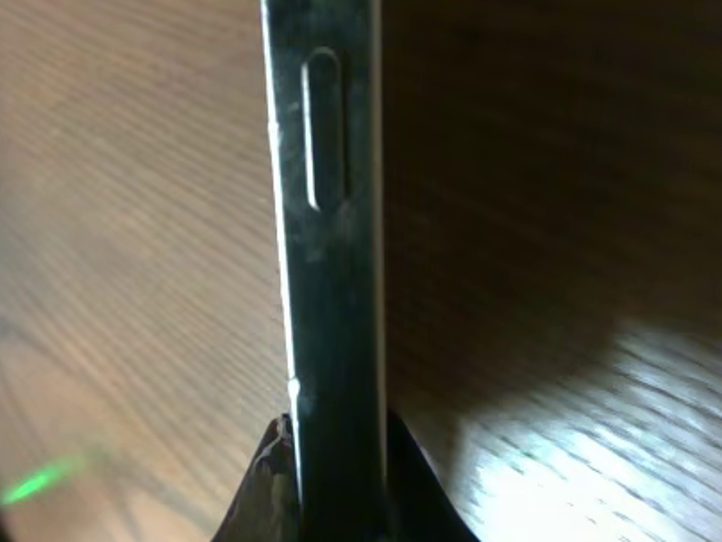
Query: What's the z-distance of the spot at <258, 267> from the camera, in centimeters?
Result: 15 cm
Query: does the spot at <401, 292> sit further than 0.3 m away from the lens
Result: no
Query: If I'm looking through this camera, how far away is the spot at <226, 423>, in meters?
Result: 0.18 m
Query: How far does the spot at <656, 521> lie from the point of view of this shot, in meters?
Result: 0.11 m
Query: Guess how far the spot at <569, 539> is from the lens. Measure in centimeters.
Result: 11 cm
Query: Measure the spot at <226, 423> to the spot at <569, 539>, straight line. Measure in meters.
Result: 0.10 m
